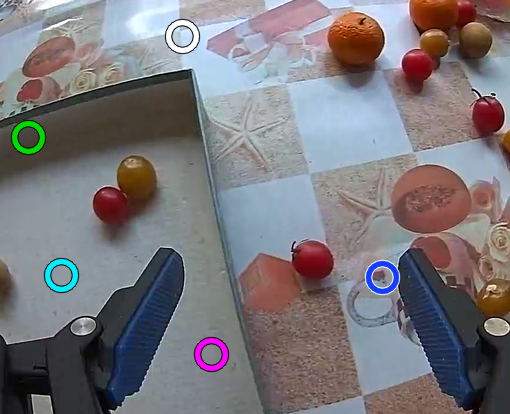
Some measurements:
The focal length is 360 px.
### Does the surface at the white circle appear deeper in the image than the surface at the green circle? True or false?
true

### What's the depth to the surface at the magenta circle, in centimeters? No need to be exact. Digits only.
18

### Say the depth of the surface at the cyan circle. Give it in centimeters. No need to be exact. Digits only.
19

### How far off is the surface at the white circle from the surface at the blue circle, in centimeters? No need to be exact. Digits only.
21

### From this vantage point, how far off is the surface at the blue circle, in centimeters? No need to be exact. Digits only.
18

